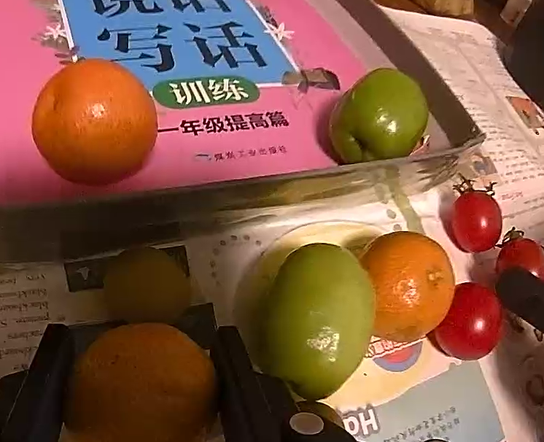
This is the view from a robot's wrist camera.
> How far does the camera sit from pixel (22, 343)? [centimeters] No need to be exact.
about 12 centimeters
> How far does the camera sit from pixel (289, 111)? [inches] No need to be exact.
about 8 inches
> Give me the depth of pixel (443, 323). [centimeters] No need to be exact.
about 17 centimeters
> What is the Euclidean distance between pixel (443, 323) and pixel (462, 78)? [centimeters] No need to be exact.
about 23 centimeters
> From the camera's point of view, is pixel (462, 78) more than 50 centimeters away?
nope
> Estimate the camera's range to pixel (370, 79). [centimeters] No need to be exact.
about 18 centimeters
